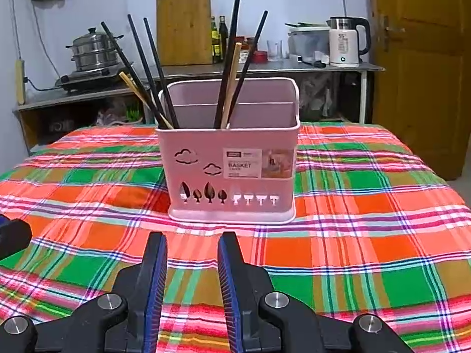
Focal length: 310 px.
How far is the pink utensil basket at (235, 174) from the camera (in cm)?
31.9
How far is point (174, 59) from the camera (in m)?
1.72
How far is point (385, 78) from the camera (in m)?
1.33
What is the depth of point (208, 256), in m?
0.29
